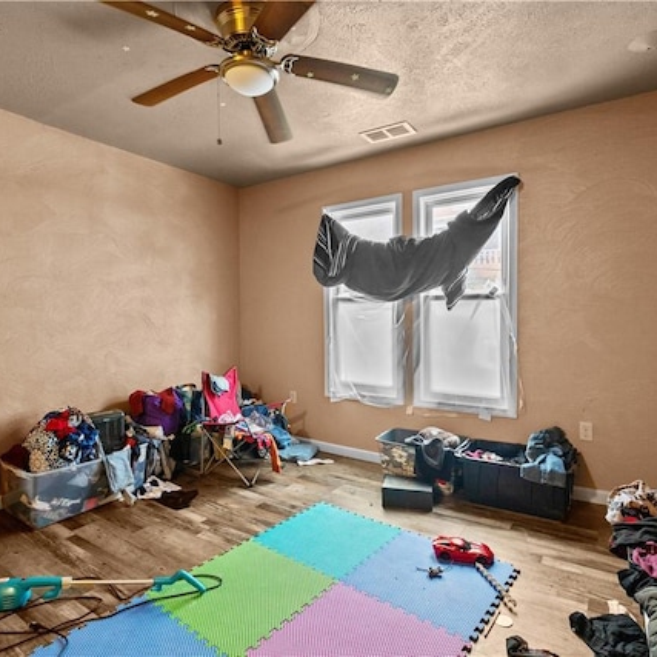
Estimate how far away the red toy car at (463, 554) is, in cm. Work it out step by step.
Edge pixels: (432, 547), (494, 555)
True size ≈ 32.6 cm
Size in the image = √((494 - 432)² + (555 - 547)²) = 63 px
Focal length ≈ 440 px
Distance from the camera = focal length · true size / size in the image = 440 · 32.6 / 63 = 227.7 cm
